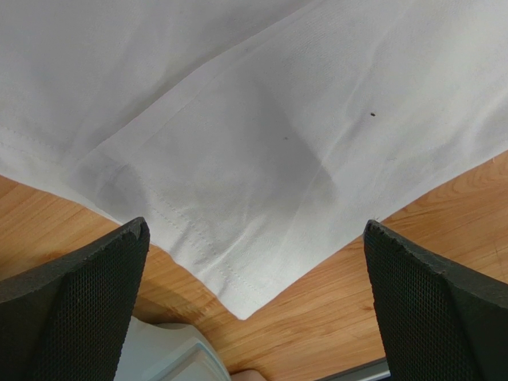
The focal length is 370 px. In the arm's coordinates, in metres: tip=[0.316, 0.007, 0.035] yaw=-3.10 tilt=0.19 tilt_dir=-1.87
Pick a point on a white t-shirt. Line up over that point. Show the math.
White t-shirt: pixel (247, 142)
Spot straight below the gripper: (252, 190)
Offset right in the image ≈ -0.002 m
Offset up in the image ≈ 0.023 m
Image right, in the arm's axes = (cos(yaw), sin(yaw)) = (cos(-3.10), sin(-3.10)) = (-0.999, -0.042)
Image up, in the arm's axes = (-sin(yaw), cos(yaw)) = (0.042, -0.999)
Move = offset right × image right + offset up × image up = -0.002 × (-0.999, -0.042) + 0.023 × (0.042, -0.999) = (0.003, -0.023) m
Goal = tip + move = (0.316, 0.007) + (0.003, -0.023) = (0.319, -0.016) m
Distance to move = √(0.003² + (-0.023)²) = 0.023 m
Already lined up (within 0.02 m)? 0.023 ≥ 0.02, so no
